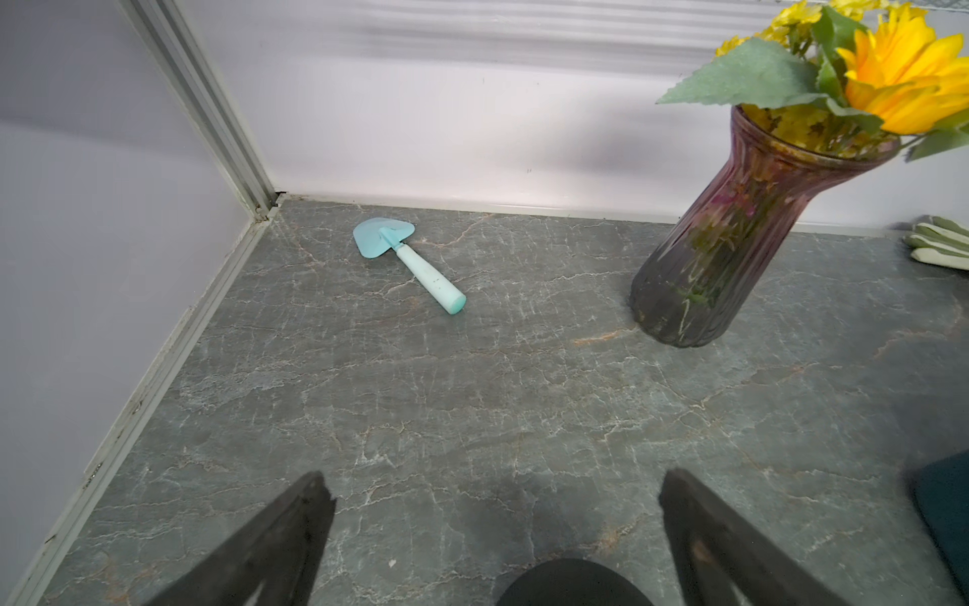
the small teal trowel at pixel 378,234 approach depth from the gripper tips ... 0.35 m.
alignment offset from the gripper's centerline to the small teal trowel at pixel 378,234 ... Left: 0.14 m; down: 0.04 m.
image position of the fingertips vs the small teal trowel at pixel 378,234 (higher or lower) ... Lower.
